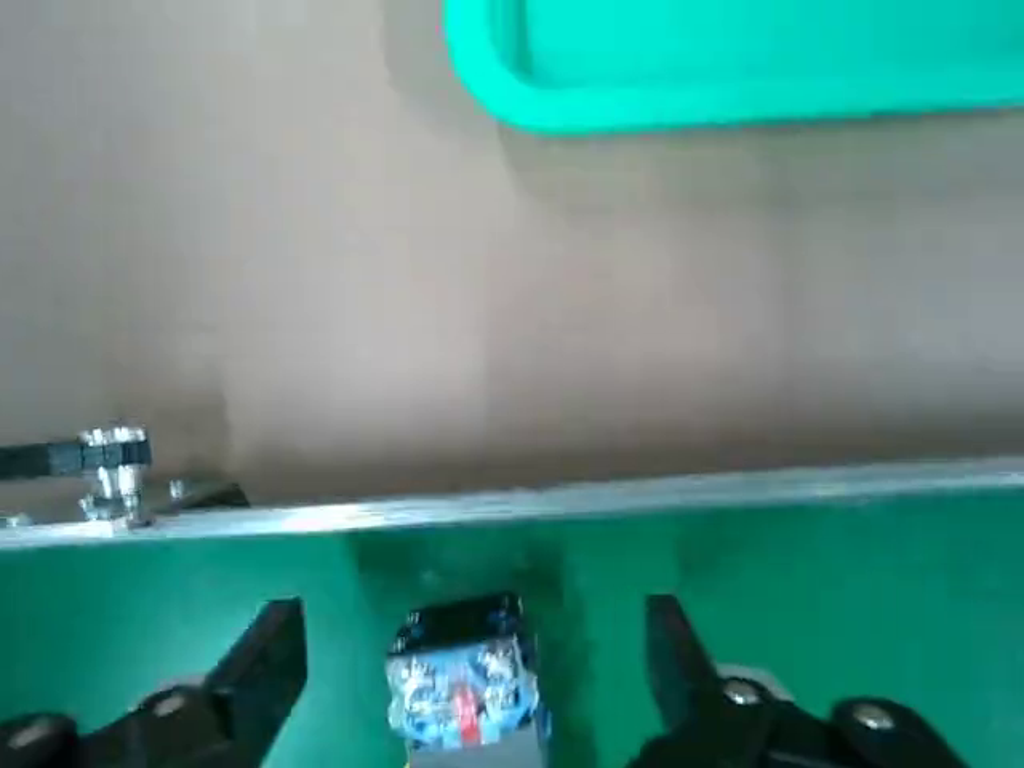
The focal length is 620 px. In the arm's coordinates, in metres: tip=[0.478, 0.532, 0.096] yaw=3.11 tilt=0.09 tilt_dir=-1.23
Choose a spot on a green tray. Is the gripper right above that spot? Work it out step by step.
Green tray: pixel (552, 64)
Going straight down, the gripper lands at: (488, 569)
Gap right in the picture ≈ 0.020 m
Gap up in the picture ≈ 0.175 m
Picture right, in the arm's axes = (cos(yaw), sin(yaw)) = (cos(3.11), sin(3.11)) = (-1.000, 0.032)
Picture up, in the arm's axes = (-sin(yaw), cos(yaw)) = (-0.032, -1.000)
Move = gap right * picture right + gap up * picture up = 0.020 * (-1.000, 0.032) + 0.175 * (-0.032, -1.000) = (-0.026, -0.174) m
Target = tip + move = (0.478, 0.532) + (-0.026, -0.174) = (0.452, 0.358) m
Distance to move = sqrt((-0.026)^2 + (-0.174)^2) = 0.176 m
Lined up (within 0.02 m)? 0.176 >= 0.02, so no
